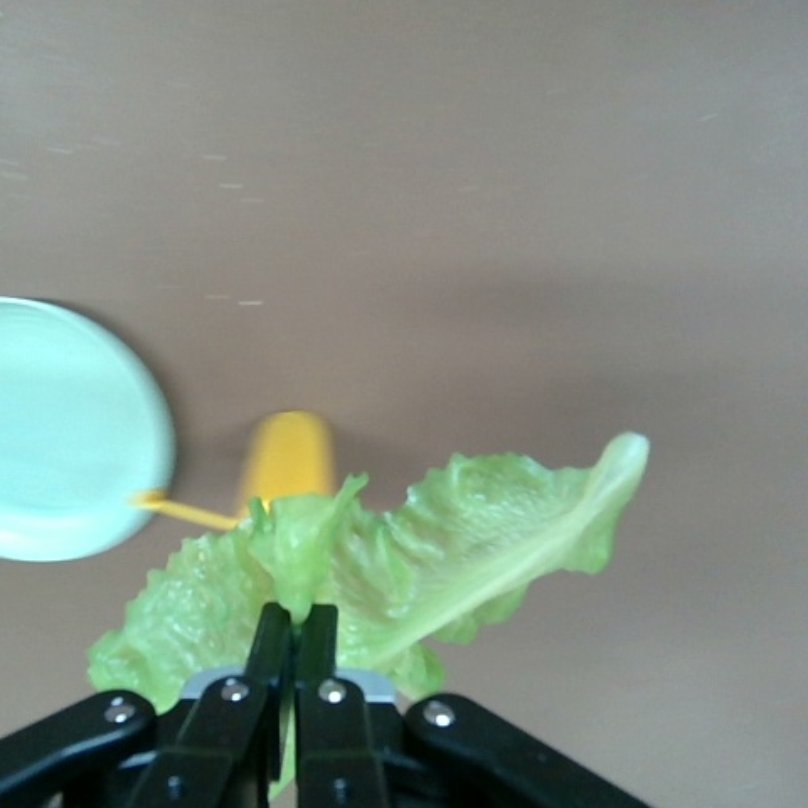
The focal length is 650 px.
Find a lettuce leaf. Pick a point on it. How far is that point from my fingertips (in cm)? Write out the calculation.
Where the fingertips would meet: at (302, 644), depth: about 16.4 cm
Lettuce leaf: at (440, 568), depth: about 16.6 cm
Ahead = object depth - fingertip depth = 16.6 - 16.4 = 0.2 cm
Right of the fingertips: about 3.5 cm
Down from the fingertips: about -1.9 cm
Straight-line distance = sqrt(ahead^2 + right^2 + down^2) = sqrt(0.2^2 + 3.5^2 + (-1.9)^2) = 4.0 cm
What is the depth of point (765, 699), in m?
0.591
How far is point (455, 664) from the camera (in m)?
0.565
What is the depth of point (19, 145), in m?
0.410
